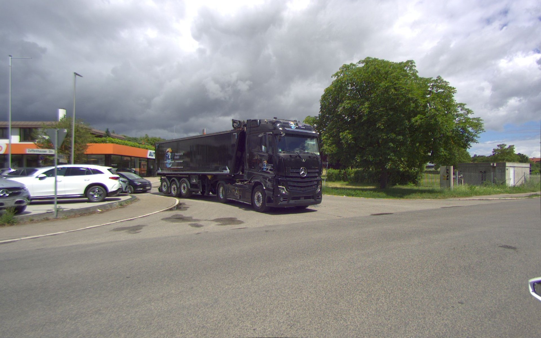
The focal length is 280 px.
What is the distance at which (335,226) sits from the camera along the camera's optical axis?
7.91 meters

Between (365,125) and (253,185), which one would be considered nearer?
(253,185)

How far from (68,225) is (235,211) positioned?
535 centimetres

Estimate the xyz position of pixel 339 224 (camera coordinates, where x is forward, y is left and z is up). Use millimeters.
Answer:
(8314, -2014, -1545)

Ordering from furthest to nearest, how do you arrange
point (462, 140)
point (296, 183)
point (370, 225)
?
point (462, 140) → point (296, 183) → point (370, 225)

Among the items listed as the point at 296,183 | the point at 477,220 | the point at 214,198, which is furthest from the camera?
the point at 214,198

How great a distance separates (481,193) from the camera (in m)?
20.0

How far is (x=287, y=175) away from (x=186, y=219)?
3.95 m

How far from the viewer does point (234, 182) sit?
13471 mm

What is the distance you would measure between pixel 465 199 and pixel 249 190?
1300 cm

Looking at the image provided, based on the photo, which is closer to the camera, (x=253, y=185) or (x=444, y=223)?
(x=444, y=223)

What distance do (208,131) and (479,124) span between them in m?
17.4

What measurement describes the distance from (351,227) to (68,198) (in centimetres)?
1293

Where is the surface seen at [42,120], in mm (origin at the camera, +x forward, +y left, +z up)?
(28526, 23596, 4941)

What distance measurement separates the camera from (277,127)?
10.5m

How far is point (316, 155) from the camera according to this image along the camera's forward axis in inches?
454

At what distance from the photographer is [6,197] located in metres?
8.16

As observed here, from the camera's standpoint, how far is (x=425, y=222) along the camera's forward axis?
28.1ft

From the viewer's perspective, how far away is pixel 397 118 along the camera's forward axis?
60.4 ft

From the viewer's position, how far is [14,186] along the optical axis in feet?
27.9

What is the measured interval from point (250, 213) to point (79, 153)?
1109 inches

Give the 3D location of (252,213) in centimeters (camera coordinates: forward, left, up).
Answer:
(1013, 73, -151)

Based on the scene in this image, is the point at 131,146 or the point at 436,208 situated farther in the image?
the point at 131,146
